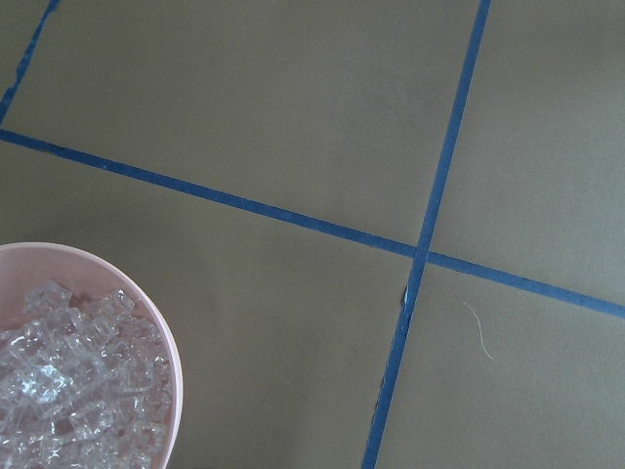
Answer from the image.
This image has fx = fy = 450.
- Please determine how far apart pixel x=147, y=71 and pixel x=465, y=316 are. (in cm)
- ~35.9 centimeters.
- which is deeper pixel x=354, y=211 or pixel x=78, y=440
- Pixel x=354, y=211.
- Give me the range from the camera to pixel x=147, y=71. (in cm)
- ~42.1 centimeters.
- What distance separates pixel x=253, y=89 from pixel x=481, y=109 in cm?
- ~21.0 centimeters.
- How far from pixel x=354, y=211 is pixel x=78, y=440 in cm?
- ~27.0 centimeters.
- what depth is pixel x=465, y=316 at
(in cm)
- ~37.4 centimeters.
- What is the depth value of pixel x=138, y=356 in cm?
- ~32.8 centimeters.
